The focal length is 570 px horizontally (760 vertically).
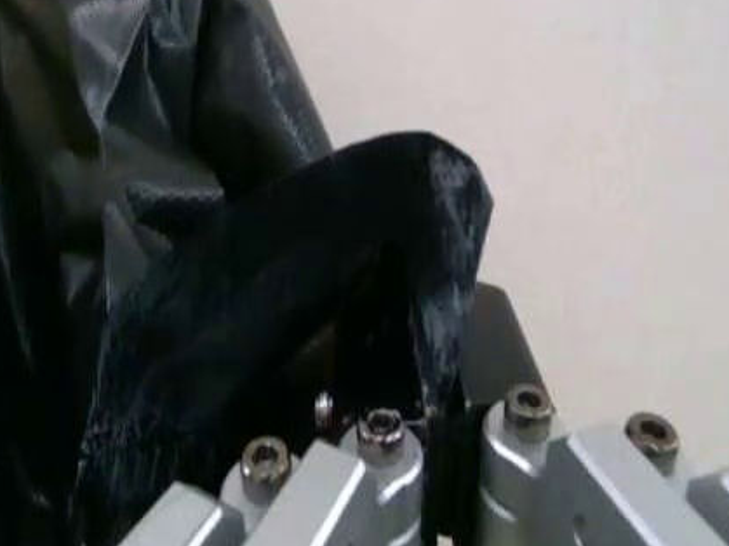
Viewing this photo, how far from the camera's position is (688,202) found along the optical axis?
0.266 m

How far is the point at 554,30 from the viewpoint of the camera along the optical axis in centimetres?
24.2

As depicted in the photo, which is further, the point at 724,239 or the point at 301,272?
the point at 724,239

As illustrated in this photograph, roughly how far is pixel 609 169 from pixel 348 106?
120 mm

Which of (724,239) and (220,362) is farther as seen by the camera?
(724,239)

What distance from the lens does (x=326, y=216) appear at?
0.110 m

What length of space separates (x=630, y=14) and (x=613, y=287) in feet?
0.301

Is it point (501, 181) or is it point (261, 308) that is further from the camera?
point (501, 181)

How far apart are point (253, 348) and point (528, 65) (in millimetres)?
178

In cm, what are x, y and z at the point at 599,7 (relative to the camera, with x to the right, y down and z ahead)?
(10.0, -8.5, 24.3)

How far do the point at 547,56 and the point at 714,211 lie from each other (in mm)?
103

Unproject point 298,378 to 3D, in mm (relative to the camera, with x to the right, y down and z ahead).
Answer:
(-13, 16, 112)

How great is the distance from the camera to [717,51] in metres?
0.255

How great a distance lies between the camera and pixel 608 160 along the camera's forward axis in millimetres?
256

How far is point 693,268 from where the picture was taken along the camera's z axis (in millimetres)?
273

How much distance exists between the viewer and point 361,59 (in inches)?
9.13

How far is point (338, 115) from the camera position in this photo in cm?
23.5

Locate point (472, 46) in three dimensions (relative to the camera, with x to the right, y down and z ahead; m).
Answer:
(0.045, -0.071, 0.237)

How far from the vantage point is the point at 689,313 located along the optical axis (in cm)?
27.8

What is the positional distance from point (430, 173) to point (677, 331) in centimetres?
22.4
